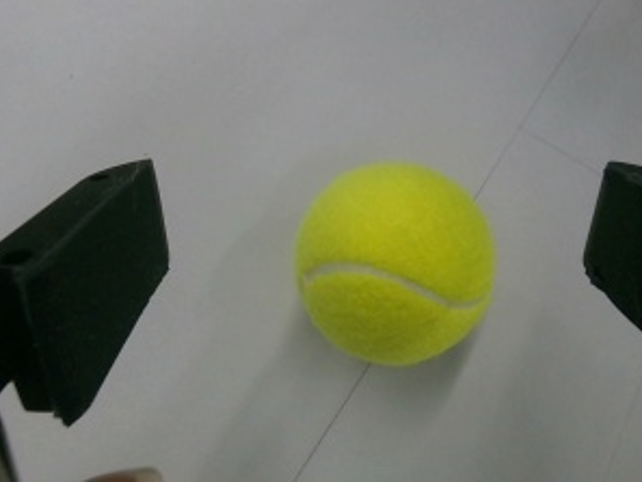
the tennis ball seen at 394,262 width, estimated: 6.0 cm
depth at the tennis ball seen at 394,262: 12.8 cm
